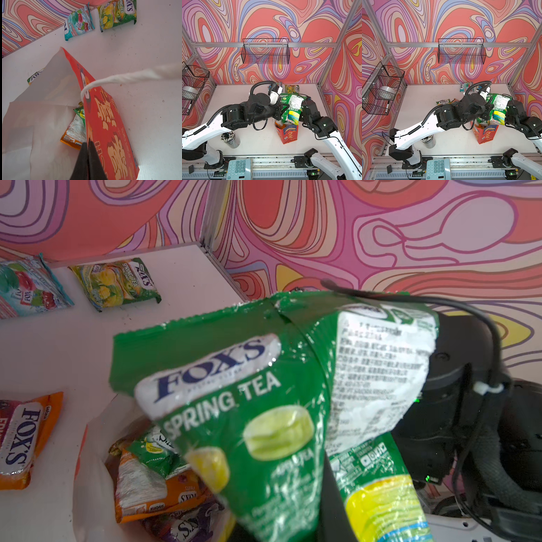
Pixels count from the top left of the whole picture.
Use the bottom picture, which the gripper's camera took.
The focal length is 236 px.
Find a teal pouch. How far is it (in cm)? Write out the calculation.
Location: (9, 292)
Edge pixels: (4, 262), (17, 317)
Size in pixels = sqrt((17 - 4)^2 + (317 - 262)^2) = 57 px
Real size: about 10.3 cm
Depth = focal length * real size / size in pixels = 236 * 10.3 / 57 = 42.6 cm
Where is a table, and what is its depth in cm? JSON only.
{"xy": [64, 345], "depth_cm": 46.3}
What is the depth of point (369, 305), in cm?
9.1
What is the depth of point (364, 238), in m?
0.506
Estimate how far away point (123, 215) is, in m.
0.607
